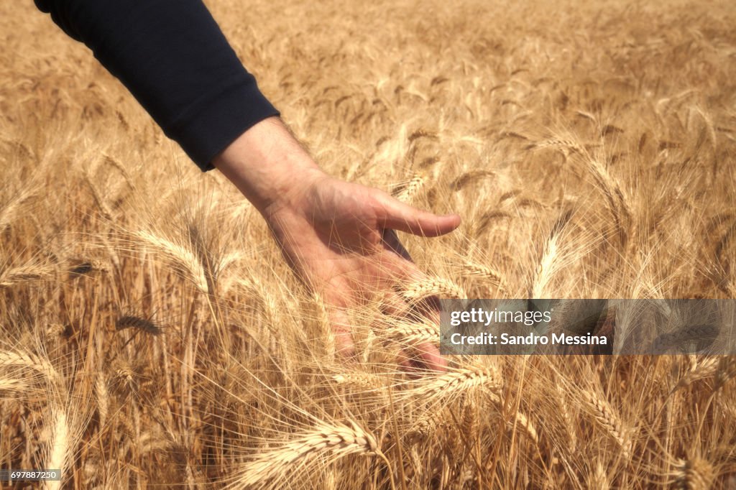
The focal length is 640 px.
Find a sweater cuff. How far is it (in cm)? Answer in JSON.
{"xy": [221, 121], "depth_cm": 60.5}
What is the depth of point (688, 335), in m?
0.52
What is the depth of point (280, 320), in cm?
56.9
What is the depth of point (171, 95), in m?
0.59
